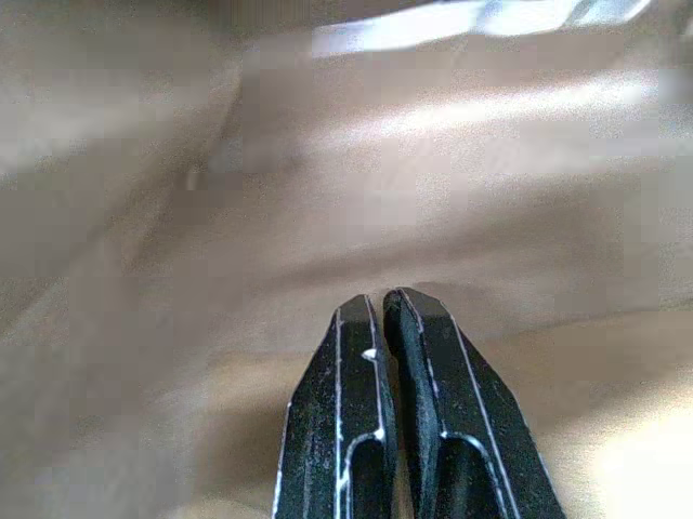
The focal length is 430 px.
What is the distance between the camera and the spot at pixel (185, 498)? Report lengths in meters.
0.079
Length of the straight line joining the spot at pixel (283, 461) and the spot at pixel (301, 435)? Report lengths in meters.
0.004
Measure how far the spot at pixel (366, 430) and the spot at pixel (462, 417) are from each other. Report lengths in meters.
0.015
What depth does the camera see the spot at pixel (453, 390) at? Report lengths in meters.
0.067
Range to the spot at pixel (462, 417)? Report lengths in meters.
0.063
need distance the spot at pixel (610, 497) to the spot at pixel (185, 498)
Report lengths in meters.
0.077
